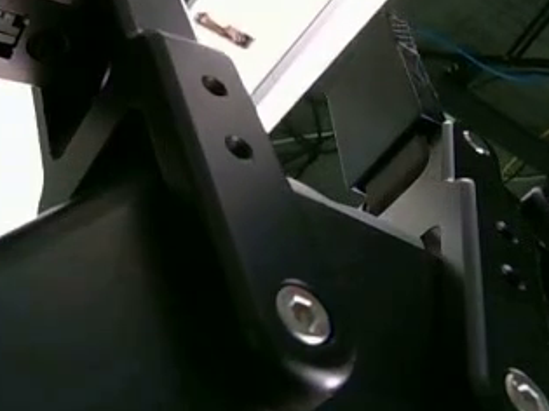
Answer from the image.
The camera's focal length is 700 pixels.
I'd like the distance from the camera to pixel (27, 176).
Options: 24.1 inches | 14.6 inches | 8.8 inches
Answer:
14.6 inches
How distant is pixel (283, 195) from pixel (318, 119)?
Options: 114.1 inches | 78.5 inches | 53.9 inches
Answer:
53.9 inches
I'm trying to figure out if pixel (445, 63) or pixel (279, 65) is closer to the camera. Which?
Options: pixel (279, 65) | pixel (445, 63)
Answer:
pixel (279, 65)
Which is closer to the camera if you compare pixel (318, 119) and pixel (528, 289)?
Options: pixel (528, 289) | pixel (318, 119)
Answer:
pixel (528, 289)
